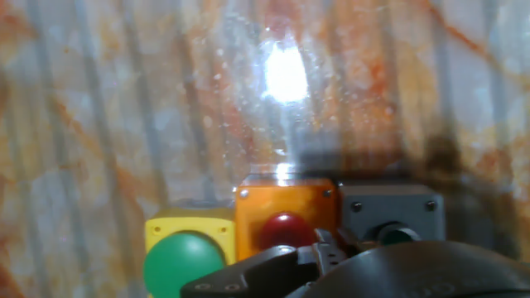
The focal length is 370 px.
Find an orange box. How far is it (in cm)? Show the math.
Pixel: (301, 198)
Endpoints: (235, 220), (337, 215)
Size in pixels = √((337 - 235)² + (220 - 215)²) = 102 px
Real size ≈ 7.9 cm
Depth = focal length · real size / size in pixels = 370 · 7.9 / 102 = 28.7 cm
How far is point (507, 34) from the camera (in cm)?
32.7
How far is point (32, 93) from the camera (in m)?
0.359
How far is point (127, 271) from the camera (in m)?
0.369
